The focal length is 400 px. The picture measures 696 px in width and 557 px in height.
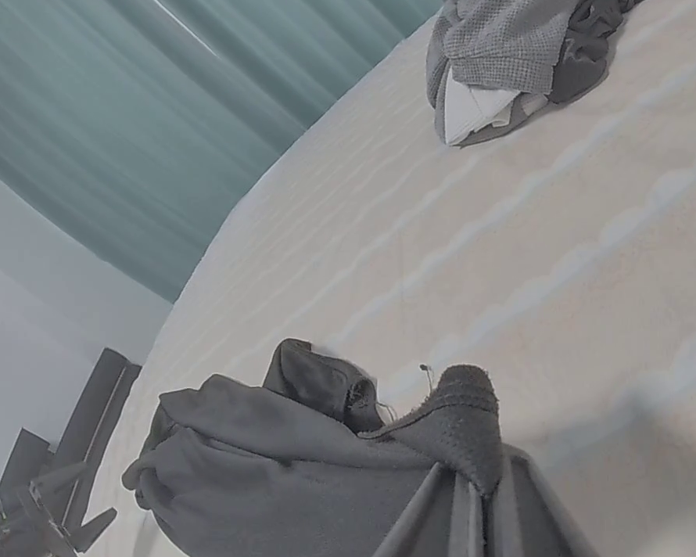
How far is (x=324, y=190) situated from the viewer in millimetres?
633

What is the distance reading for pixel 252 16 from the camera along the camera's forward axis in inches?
55.40

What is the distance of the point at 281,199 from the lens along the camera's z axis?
0.893 m

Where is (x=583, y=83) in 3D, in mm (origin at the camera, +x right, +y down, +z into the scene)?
(159, -138, 230)

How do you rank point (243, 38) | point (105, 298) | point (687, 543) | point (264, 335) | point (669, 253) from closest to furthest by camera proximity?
1. point (687, 543)
2. point (669, 253)
3. point (264, 335)
4. point (243, 38)
5. point (105, 298)

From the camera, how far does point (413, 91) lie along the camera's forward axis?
1.962 ft

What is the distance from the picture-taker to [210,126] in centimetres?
177.7

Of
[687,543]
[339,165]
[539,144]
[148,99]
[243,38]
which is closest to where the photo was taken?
[687,543]

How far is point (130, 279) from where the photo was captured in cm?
264.0

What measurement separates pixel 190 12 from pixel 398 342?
1.725 m

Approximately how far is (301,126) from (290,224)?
118.8cm

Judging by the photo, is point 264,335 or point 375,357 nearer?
point 375,357

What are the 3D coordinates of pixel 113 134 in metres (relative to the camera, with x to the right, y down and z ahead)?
(-1.185, -0.660, 1.890)

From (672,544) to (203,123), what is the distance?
2.002 m

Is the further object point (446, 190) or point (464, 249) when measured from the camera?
point (446, 190)

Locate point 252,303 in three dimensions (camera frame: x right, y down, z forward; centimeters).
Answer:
(-13.4, 3.6, 58.3)

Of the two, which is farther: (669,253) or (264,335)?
(264,335)

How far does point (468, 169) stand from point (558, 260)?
0.146 meters

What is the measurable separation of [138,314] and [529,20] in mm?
2817

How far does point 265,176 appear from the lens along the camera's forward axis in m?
1.475

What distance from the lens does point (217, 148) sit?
1.857 meters

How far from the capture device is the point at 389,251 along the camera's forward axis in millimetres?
331

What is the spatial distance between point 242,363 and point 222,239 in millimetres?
908
